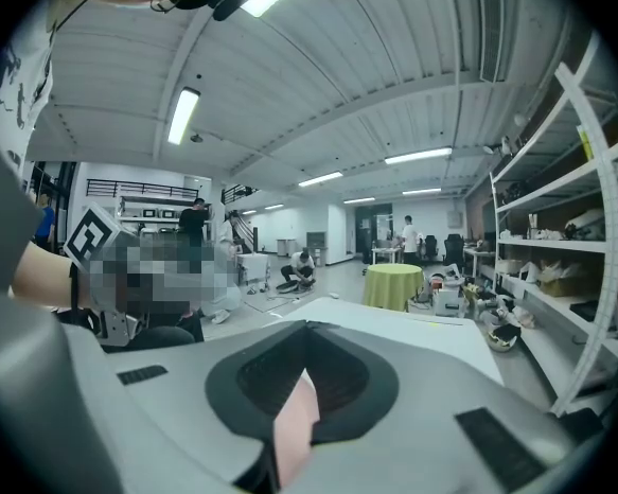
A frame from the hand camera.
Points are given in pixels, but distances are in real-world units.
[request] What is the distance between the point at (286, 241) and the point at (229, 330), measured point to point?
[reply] 4.57 m
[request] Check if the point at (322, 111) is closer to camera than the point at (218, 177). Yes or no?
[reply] yes
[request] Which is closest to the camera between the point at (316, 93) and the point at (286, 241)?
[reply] the point at (316, 93)
